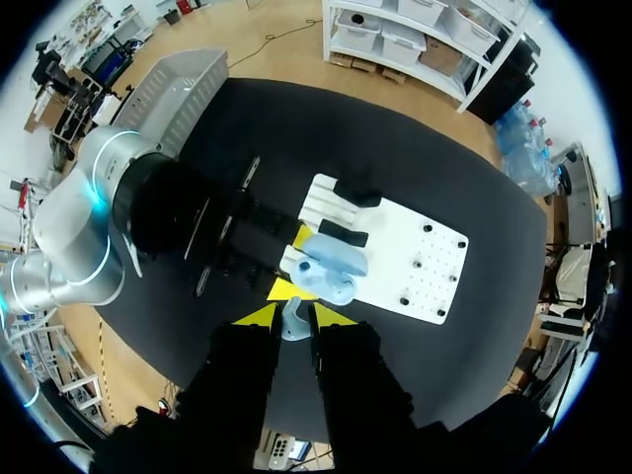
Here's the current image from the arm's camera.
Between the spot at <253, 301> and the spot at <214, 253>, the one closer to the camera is the spot at <214, 253>.
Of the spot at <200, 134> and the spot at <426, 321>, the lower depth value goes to the spot at <426, 321>.
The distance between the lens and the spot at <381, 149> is 13 inches.
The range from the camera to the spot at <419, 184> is 12 inches.
